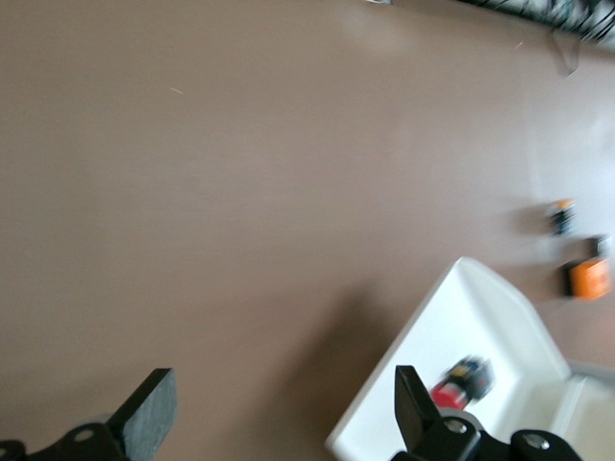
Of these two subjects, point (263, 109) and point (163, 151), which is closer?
point (163, 151)

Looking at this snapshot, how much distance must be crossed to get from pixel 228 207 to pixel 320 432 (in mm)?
326

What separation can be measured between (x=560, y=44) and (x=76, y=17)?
101.8 centimetres

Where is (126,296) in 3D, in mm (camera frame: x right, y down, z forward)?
(-188, 63, 378)

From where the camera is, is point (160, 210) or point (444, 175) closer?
point (160, 210)

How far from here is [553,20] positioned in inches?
31.27

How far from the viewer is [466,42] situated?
2.267 ft

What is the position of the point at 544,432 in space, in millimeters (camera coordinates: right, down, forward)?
(62, 52, 97)

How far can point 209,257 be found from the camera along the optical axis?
42.5 cm

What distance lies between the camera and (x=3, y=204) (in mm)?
326

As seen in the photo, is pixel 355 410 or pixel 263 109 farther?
pixel 263 109

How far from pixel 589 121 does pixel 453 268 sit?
861 mm

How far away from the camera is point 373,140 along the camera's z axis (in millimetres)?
565

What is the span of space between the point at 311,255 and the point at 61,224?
28.5cm

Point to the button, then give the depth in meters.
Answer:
[459, 382], 0.412 meters

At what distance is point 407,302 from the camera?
598mm

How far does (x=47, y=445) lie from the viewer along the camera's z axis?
341 mm

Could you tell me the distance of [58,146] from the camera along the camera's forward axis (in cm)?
34.8
